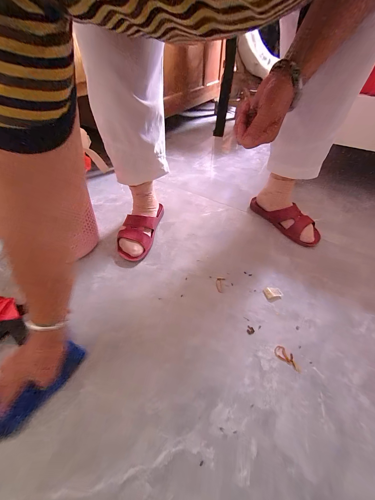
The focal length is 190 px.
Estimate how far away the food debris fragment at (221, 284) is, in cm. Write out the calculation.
Opposite edges: (221, 277), (218, 292)
True size ≈ 3.8 cm
Size in pixels = sqrt((221 - 218)^2 + (292 - 277)^2) = 15 px
Depth = focal length * true size / size in pixels = 190 * 3.8 / 15 = 48.1 cm
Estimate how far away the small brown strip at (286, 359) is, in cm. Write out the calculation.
Opposite edges: (274, 348), (299, 370)
True size ≈ 6.5 cm
Size in pixels = sqrt((299 - 274)^2 + (370 - 348)^2) = 33 px
Depth = focal length * true size / size in pixels = 190 * 6.5 / 33 = 37.4 cm
